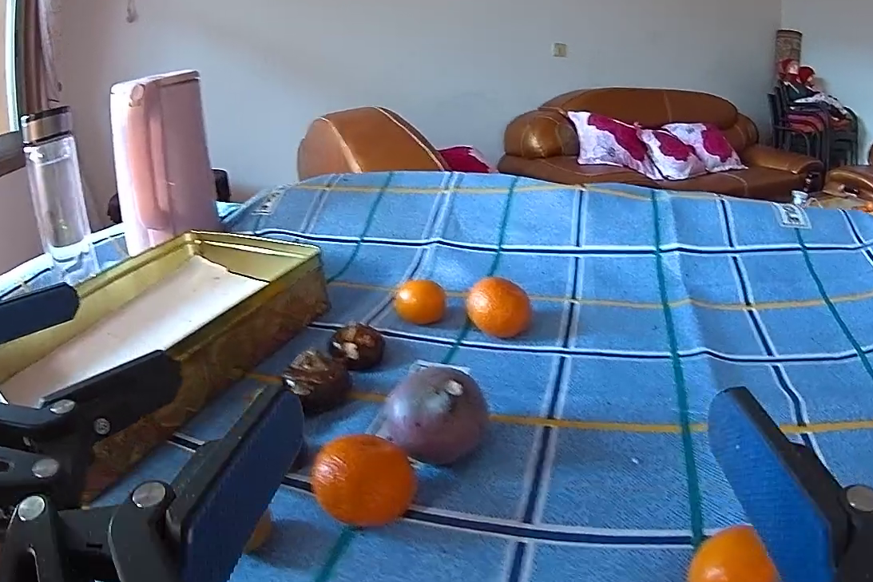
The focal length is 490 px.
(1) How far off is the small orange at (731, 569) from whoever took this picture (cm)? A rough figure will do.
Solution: roughly 13 cm
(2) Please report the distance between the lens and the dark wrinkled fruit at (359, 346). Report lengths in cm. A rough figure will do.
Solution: roughly 31 cm
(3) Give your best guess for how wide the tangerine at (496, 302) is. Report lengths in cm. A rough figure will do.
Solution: roughly 5 cm
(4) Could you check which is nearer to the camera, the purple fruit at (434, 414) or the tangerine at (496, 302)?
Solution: the purple fruit
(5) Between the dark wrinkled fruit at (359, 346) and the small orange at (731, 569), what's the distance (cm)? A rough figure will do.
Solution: roughly 26 cm
